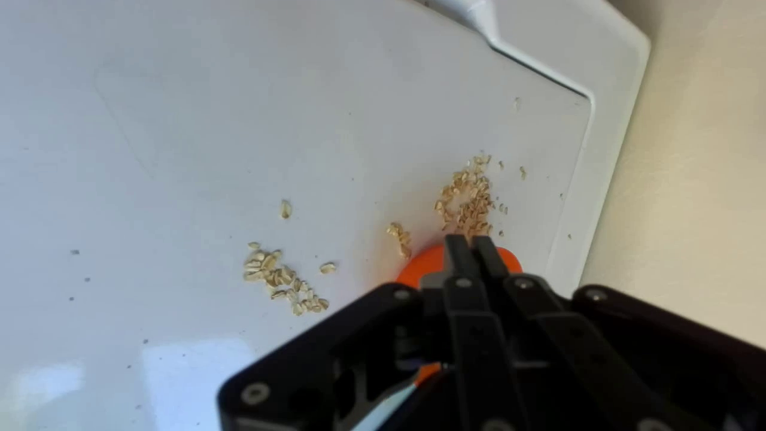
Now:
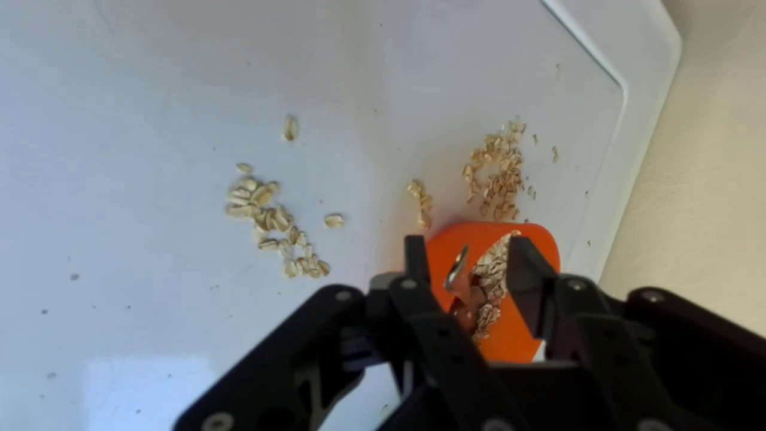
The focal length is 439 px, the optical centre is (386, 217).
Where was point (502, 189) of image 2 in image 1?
[474, 212]
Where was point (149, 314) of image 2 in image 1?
[197, 358]
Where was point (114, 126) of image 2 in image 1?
[159, 238]
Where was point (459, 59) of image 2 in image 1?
[420, 121]
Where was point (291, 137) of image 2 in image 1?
[286, 216]
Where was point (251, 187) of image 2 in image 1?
[261, 257]
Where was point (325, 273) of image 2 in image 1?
[325, 307]
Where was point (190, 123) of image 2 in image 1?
[210, 224]
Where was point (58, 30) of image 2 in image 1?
[117, 185]
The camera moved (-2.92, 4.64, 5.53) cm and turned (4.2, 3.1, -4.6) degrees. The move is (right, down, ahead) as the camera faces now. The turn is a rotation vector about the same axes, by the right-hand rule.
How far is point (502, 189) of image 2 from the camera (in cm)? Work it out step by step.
Match in image 1: (474, 212)
Lens distortion: small
Without the rotation = (474, 212) rotated by (-4.2, -3.1, 4.6) degrees = (449, 250)
Disparity in y = 250 - 189 = 61 px
Pixels from centre = 250 - 217 = 33 px
Depth = (focal length * move down - pixels from centre * move ahead) / disparity = (439 * 4.64 - 33 * 5.53) / 61 = (2036.96 - 182.49) / 61 = 1854.47 / 61 = 30.4 cm
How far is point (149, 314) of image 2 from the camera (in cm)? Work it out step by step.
Match in image 1: (197, 358)
Lens distortion: small
Without the rotation = (197, 358) rotated by (-4.2, -3.1, 4.6) degrees = (150, 381)
Disparity in y = 381 - 314 = 67 px
Pixels from centre = 381 - 217 = 164 px
Depth = (focal length * move down - pixels from centre * move ahead) / disparity = (439 * 4.64 - 164 * 5.53) / 67 = (2036.96 - 906.92) / 67 = 1130.04 / 67 = 16.9 cm
